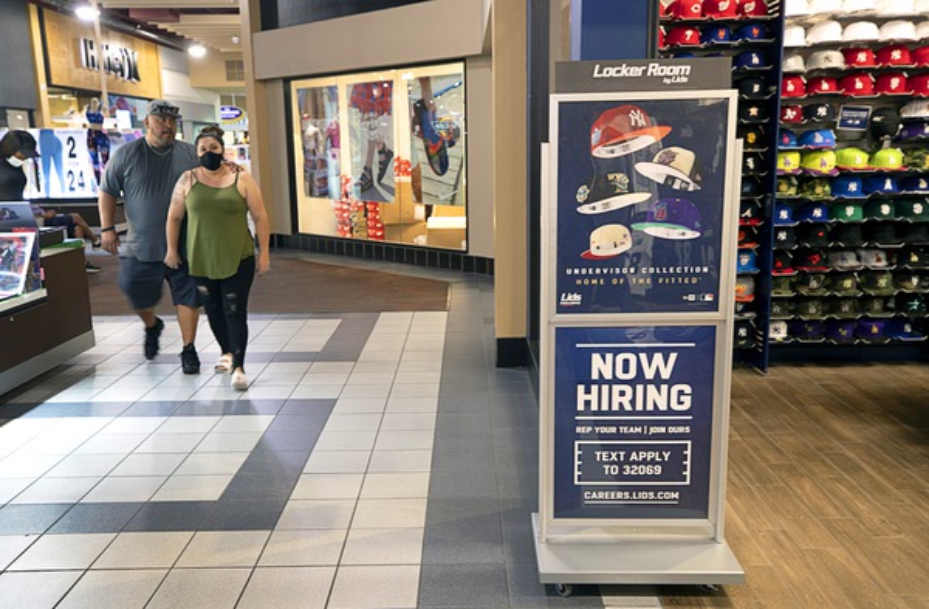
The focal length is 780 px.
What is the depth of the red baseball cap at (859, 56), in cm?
493.4
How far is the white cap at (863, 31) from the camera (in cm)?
488.7
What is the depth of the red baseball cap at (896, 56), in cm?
492.6
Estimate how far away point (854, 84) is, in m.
4.96
